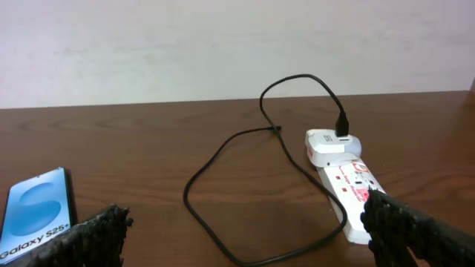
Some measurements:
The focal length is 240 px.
Suppose the white adapter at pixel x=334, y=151 gets towed away from the phone. Which side of the white adapter is at the back, left or right?
left

Turned a quarter turn counterclockwise, would the phone sit above the white adapter in the picture?
no

If the image were displayed upside down on a monitor, which of the phone or the white adapter would a viewer see further down the screen?
the white adapter

Suppose the photo is turned upside down. Does the phone end up nearer the bottom than the white adapter?
no

